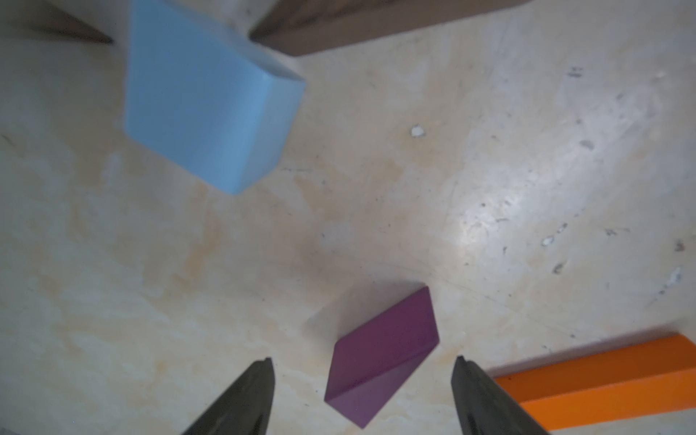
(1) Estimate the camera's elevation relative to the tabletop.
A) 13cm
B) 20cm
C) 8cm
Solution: C) 8cm
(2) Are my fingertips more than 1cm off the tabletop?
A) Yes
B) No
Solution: A) Yes
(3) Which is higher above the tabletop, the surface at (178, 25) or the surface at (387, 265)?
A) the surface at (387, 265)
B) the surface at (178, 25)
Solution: B) the surface at (178, 25)
